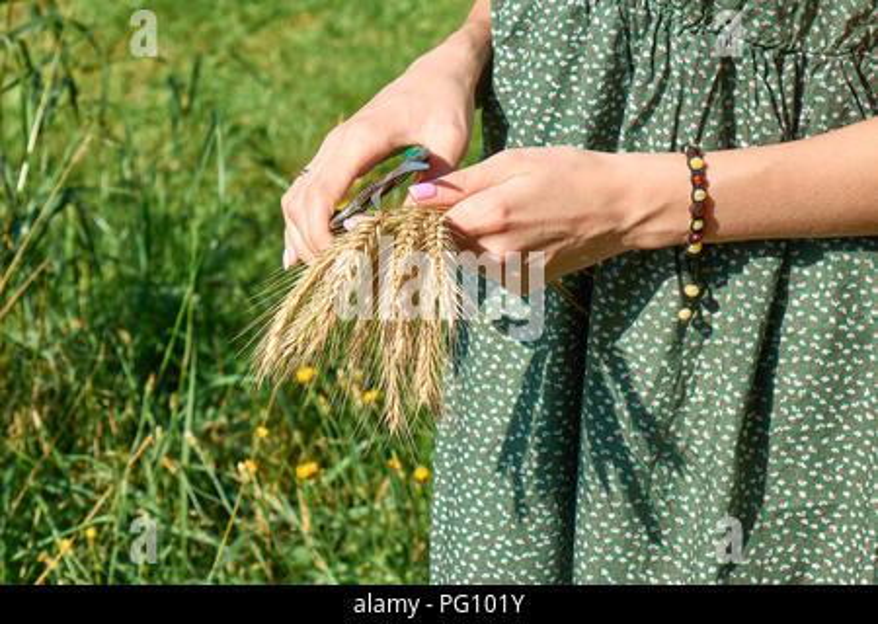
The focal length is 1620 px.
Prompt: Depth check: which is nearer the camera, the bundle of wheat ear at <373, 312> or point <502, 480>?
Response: bundle of wheat ear at <373, 312>

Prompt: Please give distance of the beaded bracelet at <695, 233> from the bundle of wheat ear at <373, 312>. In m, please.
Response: 0.187

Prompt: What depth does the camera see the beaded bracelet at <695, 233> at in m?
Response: 0.912

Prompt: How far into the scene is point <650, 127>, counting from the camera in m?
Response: 0.960

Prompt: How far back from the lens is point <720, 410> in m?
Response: 0.977

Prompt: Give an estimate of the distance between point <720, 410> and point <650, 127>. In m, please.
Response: 0.175

